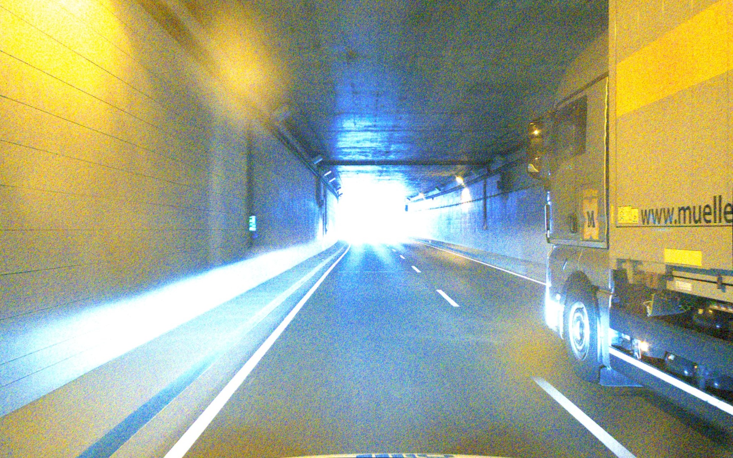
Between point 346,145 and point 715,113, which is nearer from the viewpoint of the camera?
point 715,113

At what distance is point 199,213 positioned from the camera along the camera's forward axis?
31.2 ft

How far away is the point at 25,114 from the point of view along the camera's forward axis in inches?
180

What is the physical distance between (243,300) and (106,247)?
18.4 ft

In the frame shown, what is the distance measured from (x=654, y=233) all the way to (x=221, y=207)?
25.9ft

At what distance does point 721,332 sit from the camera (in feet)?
13.9

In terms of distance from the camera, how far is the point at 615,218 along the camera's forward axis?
5490 millimetres

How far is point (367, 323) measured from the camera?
9.81 m

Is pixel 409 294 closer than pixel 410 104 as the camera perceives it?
Yes

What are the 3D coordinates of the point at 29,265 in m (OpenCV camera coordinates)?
(-2.57, 0.29, 4.62)

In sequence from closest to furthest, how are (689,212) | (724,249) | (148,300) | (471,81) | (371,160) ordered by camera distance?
(724,249) → (689,212) → (148,300) → (471,81) → (371,160)

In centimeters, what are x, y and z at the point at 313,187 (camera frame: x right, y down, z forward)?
(-277, -168, 2895)

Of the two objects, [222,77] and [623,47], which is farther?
[222,77]

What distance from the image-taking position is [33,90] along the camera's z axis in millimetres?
4742

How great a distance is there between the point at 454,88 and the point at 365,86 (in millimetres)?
2139

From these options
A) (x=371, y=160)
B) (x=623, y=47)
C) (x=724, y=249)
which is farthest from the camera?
(x=371, y=160)

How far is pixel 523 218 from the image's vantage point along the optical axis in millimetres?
25015

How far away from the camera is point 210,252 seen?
10087mm

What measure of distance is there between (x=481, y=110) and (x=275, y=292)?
323 inches

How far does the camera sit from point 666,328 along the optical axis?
15.4ft

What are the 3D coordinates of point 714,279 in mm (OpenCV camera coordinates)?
(2287, 346, 4116)

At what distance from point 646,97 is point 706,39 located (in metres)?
0.86

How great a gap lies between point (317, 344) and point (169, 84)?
12.3ft
